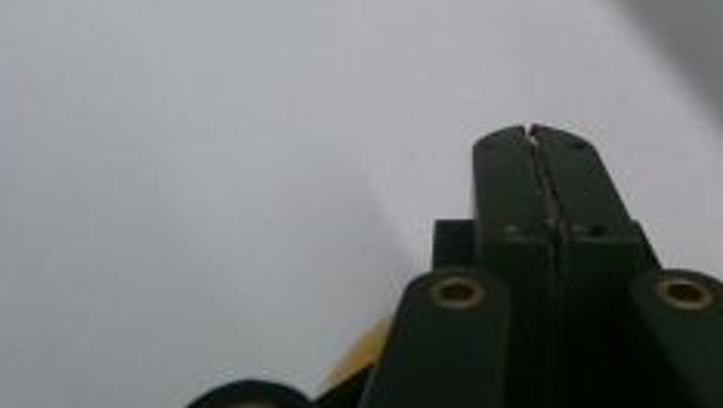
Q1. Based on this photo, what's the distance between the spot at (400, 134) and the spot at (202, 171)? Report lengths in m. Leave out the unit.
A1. 0.050

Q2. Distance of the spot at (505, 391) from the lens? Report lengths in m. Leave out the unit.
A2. 0.058

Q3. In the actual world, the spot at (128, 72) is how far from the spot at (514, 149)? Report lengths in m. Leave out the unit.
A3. 0.127

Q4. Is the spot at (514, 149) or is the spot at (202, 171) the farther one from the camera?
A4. spot at (202, 171)

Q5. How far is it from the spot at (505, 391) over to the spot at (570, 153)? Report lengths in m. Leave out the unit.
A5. 0.048

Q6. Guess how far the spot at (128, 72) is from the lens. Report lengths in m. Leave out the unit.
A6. 0.190

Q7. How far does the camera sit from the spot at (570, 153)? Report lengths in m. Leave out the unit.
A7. 0.096

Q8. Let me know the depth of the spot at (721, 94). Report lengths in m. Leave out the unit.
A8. 0.165

